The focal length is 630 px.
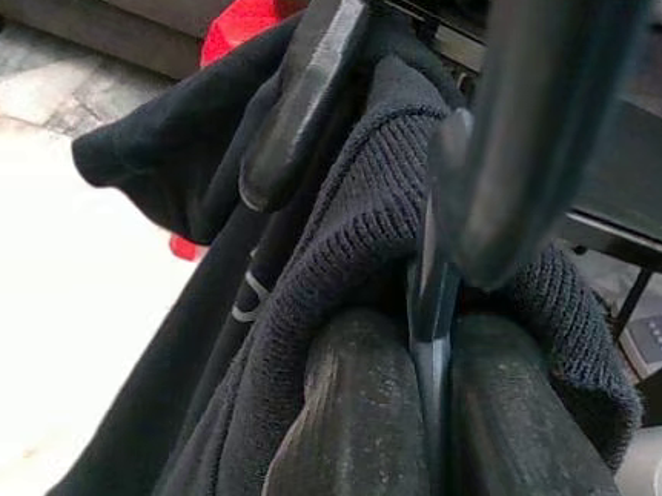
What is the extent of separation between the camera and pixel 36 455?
0.858 metres

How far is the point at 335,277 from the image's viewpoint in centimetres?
8.6

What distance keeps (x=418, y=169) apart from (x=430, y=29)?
89 millimetres

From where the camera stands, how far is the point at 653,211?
789 mm

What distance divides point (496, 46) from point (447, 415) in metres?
0.039

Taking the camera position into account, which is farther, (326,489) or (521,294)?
(521,294)

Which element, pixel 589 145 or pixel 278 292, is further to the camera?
pixel 278 292

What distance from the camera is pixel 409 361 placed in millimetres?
73

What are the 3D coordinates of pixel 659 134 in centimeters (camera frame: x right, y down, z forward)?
(49.0, -17.0, 90.1)

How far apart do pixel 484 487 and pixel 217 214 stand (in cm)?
18.3

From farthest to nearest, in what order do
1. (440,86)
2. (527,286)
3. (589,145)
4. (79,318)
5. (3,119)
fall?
(3,119)
(79,318)
(440,86)
(527,286)
(589,145)

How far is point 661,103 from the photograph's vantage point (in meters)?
1.018

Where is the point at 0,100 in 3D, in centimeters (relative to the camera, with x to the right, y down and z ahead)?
(-64.4, -28.8, 128.3)

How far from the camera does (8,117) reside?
4.123 feet

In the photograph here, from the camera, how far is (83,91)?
4.435 ft

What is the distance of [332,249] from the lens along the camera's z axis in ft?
0.280

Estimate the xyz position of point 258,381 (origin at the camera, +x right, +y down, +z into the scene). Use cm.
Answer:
(-1.1, 2.1, 9.9)

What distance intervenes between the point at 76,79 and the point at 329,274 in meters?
1.439

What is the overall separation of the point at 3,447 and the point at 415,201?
3.066 feet

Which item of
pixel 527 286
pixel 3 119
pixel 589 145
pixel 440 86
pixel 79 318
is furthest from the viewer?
pixel 3 119

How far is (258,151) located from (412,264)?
3.04 inches

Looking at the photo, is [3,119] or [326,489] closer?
[326,489]

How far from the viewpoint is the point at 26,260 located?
1.054m
